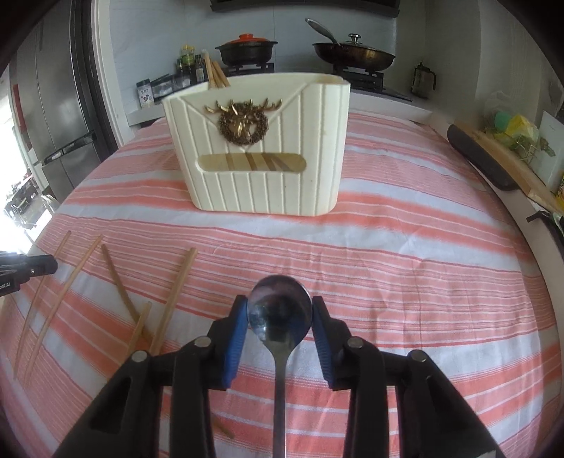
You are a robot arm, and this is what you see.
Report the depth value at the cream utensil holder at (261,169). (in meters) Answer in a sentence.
The depth is 0.178 m.

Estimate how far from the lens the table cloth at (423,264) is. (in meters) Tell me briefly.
Roughly 0.167 m.

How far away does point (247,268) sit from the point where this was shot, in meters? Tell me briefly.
Maybe 0.173 m.

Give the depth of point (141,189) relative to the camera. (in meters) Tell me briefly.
0.264 m from the camera.

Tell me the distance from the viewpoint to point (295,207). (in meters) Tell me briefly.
Looks like 0.204 m.

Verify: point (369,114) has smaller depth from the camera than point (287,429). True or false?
False

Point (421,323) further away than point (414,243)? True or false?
False

